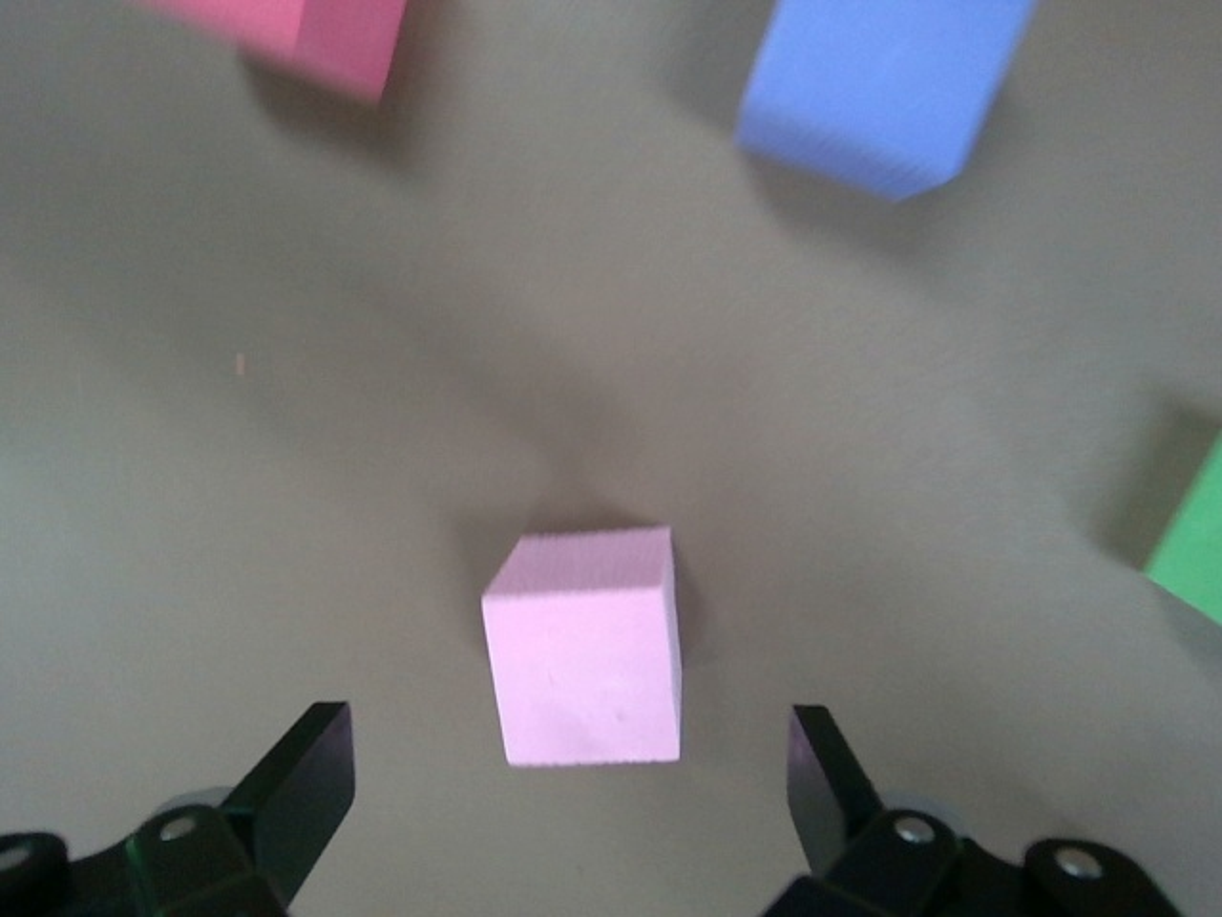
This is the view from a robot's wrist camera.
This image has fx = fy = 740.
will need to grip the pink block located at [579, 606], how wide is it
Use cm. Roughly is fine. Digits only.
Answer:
6
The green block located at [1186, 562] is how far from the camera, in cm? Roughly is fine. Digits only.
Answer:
26
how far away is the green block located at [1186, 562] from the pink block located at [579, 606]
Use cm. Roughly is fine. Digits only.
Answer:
21
